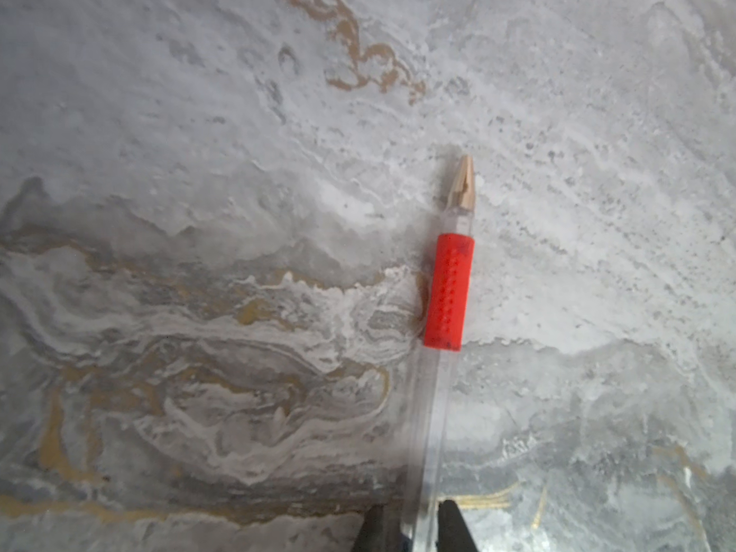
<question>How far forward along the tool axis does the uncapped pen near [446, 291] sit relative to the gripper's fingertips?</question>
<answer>0.026 m</answer>
